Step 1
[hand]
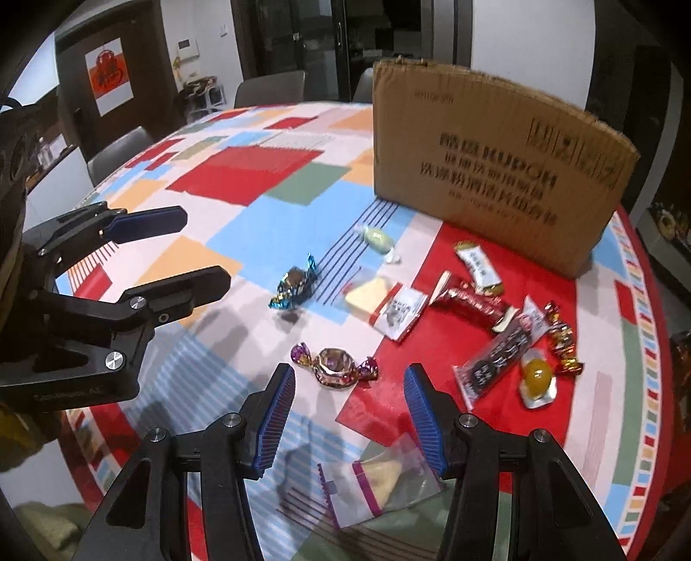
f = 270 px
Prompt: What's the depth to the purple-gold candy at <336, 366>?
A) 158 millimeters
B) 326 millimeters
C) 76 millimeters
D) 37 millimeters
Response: A

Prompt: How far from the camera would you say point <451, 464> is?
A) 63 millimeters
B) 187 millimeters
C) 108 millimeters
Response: A

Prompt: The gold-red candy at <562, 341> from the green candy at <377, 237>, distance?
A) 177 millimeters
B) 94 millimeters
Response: A

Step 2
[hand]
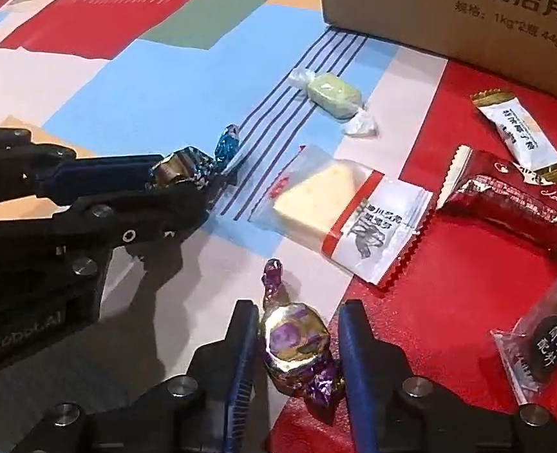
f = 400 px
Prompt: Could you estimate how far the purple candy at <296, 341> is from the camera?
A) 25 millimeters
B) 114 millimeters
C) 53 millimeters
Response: B

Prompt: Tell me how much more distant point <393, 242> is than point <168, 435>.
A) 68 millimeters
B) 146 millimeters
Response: A

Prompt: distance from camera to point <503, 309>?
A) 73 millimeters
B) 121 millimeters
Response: B

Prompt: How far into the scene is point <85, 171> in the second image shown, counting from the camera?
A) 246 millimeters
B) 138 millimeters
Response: B

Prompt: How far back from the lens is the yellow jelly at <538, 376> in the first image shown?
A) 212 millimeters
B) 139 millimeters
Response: B

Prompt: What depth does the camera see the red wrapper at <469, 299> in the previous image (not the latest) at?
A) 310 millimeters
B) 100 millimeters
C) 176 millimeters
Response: C

